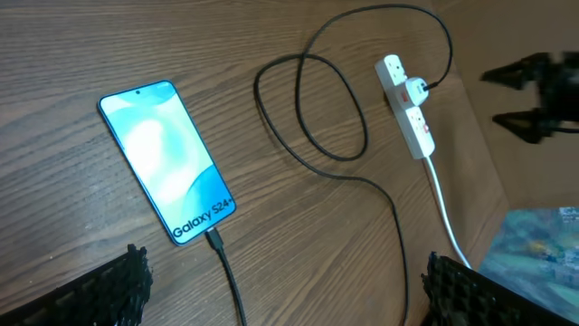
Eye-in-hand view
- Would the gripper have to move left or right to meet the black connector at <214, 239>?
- left
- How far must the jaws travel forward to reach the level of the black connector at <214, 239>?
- 0.169 m
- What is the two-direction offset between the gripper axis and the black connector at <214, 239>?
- 0.078 m to the left, 0.134 m down
